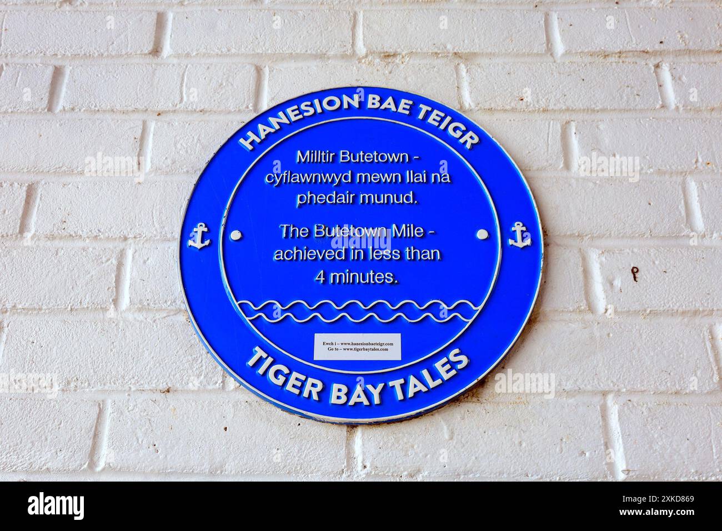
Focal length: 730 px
Q: More than 60 cm wide: is that true of the blue plaque near (360, 254)?
A: No
Q: Camera-to-small white label range? Give it in cm.
A: 63.9 cm
Q: what length is the small white label
Give it in cm.
A: 7.7 cm
Q: How long is the brick near (491, 442), as best you can tell? Give it in cm.
A: 20.9 cm
Q: Tell me the distance from the viewpoint to the brick near (491, 442). Give it in cm.
A: 63.1 cm
